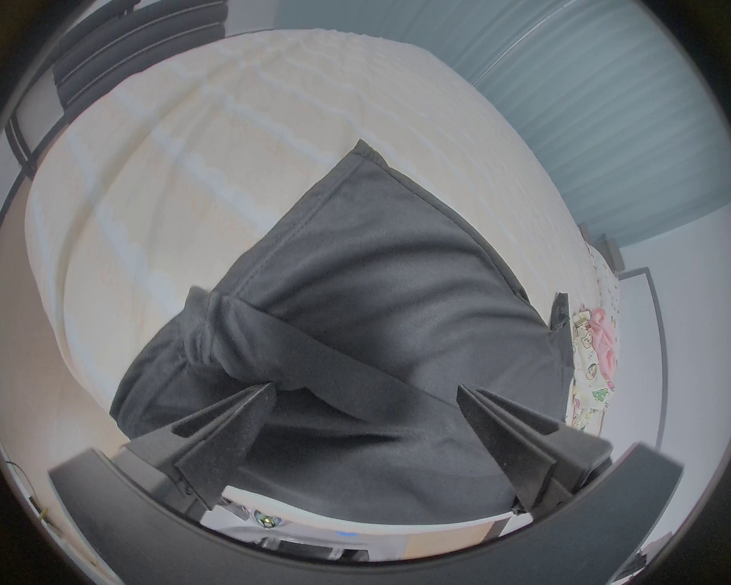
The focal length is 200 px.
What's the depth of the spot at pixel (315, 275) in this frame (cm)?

The spot at pixel (315, 275) sits about 12.0 centimeters away.

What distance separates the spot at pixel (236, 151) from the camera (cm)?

It's roughly 12.1 centimeters from the lens.

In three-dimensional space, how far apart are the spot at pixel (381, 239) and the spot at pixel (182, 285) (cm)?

~13.9 centimeters

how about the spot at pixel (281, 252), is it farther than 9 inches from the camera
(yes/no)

No.

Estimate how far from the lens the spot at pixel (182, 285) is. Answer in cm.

Estimated at 9.3 centimeters.

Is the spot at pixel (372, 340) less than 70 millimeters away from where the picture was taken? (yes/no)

No.

